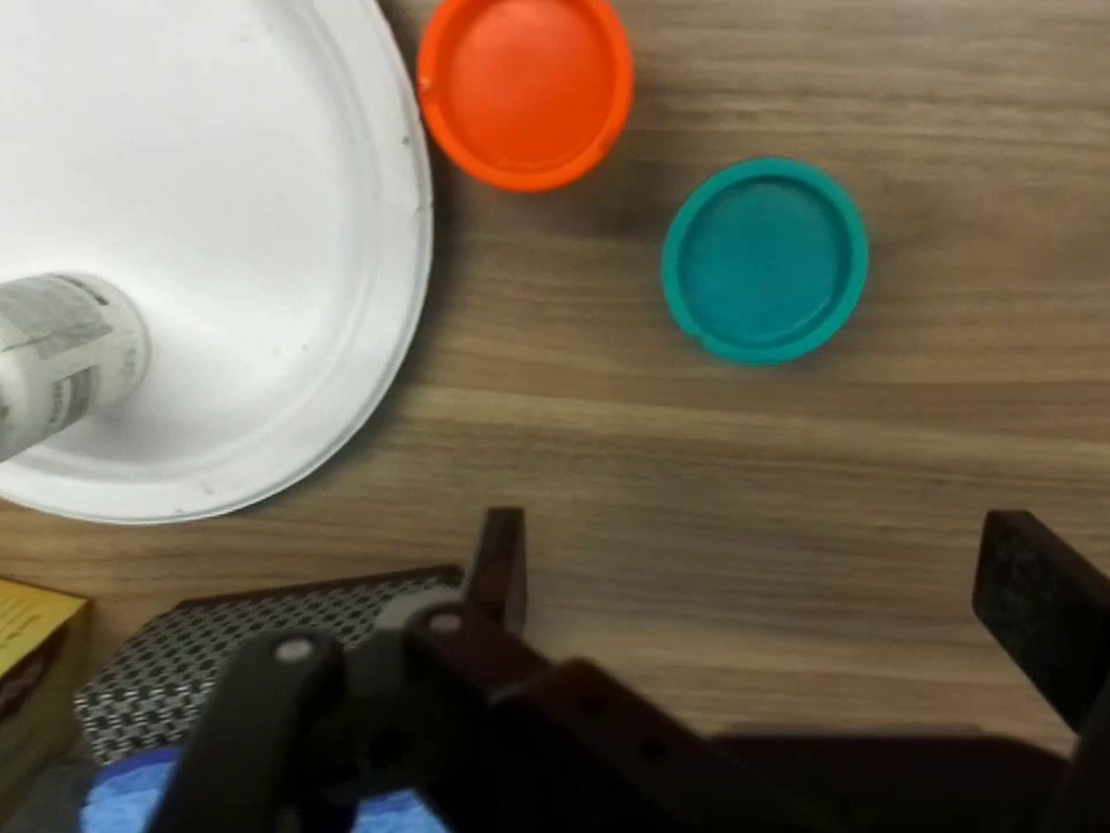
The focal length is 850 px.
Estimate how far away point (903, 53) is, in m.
0.24
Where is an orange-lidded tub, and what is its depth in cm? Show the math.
Location: (524, 94)
Edge pixels: (419, 97), (633, 97)
Size in pixels = 633 - 419 = 214 px
Physical size ≈ 5.1 cm
Distance = focal length * physical size / size in pixels = 850 * 5.1 / 214 = 20.3 cm
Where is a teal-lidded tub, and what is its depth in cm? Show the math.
Location: (763, 262)
Edge pixels: (764, 157), (764, 366)
Size in pixels = 366 - 157 = 209 px
Physical size ≈ 5.2 cm
Distance = focal length * physical size / size in pixels = 850 * 5.2 / 209 = 21.1 cm
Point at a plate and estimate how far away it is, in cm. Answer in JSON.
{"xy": [245, 172], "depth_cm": 26.3}
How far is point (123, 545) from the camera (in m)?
0.31
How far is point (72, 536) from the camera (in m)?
0.32
